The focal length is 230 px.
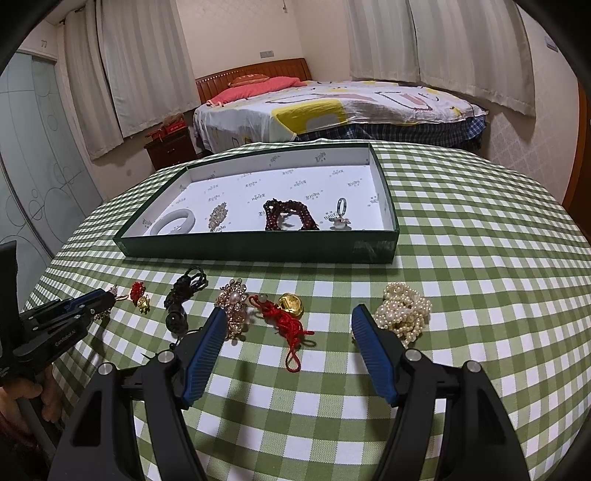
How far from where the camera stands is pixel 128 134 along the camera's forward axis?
5.473ft

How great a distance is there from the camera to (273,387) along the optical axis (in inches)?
4.60

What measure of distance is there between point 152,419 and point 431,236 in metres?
0.238

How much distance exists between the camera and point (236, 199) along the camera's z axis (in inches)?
11.98

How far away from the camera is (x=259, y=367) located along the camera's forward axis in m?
0.128

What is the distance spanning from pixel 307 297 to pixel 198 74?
2.714m

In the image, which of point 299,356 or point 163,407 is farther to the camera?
point 299,356

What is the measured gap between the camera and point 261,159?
0.353 m

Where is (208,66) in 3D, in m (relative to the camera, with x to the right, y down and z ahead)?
(-0.927, -1.946, 1.826)

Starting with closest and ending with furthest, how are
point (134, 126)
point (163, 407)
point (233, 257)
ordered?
point (163, 407) → point (233, 257) → point (134, 126)

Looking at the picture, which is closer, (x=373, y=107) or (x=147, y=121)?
(x=373, y=107)

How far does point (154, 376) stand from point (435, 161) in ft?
1.414

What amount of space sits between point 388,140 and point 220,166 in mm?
616

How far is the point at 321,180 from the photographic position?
302mm

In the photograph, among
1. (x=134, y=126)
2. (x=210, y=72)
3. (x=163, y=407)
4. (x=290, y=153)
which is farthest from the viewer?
(x=210, y=72)

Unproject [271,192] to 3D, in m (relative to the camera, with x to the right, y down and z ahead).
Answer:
(-0.032, -0.065, 0.299)

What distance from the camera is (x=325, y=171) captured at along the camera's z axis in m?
0.323

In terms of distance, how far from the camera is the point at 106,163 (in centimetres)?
176.2

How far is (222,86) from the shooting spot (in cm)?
198.5

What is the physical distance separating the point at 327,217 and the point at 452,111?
45.22 inches

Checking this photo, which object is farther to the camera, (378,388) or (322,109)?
(322,109)

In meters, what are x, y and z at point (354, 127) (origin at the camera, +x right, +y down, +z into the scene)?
(0.179, -0.341, 0.608)

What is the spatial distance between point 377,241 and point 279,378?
0.117 meters
